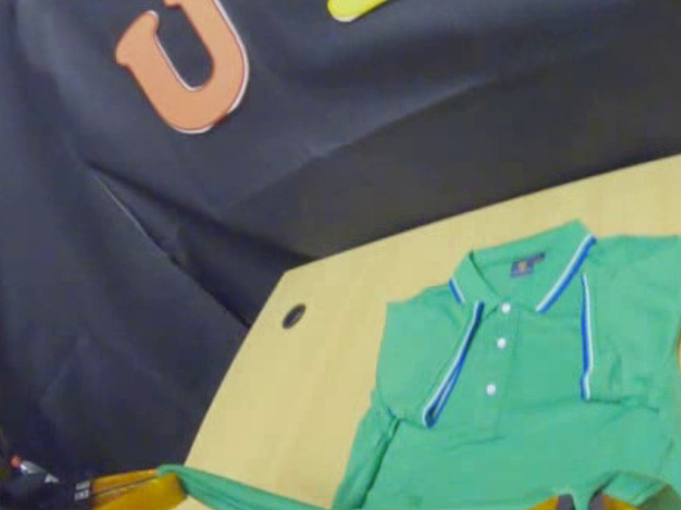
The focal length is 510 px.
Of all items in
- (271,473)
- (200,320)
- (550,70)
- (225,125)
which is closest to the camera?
(550,70)

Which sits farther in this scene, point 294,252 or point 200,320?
point 200,320

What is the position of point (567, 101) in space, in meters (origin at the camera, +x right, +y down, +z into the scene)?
(0.243, -0.207, 0.502)

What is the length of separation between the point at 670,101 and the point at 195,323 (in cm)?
103.1

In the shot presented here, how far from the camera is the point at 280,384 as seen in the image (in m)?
0.68

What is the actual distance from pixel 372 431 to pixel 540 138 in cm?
42.8

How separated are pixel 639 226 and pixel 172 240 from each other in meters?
0.96

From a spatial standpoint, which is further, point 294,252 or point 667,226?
point 294,252

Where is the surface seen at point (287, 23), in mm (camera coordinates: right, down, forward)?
(-110, -346, 617)

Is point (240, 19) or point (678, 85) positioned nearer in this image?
point (678, 85)

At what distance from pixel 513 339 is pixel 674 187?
0.27m

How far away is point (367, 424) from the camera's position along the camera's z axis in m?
0.48

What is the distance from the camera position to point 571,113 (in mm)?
511

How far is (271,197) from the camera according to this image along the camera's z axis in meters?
0.86

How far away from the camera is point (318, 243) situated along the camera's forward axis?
90.4 cm

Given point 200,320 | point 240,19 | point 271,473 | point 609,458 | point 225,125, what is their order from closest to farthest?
point 609,458 < point 271,473 < point 240,19 < point 225,125 < point 200,320

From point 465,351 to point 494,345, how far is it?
33 millimetres

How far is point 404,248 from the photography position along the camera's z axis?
2.438 ft

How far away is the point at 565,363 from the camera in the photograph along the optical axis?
381mm

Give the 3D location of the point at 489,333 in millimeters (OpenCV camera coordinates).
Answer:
(148, 89, 474)

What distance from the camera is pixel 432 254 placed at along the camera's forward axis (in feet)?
2.22

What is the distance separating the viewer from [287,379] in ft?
2.25

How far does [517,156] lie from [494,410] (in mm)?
368
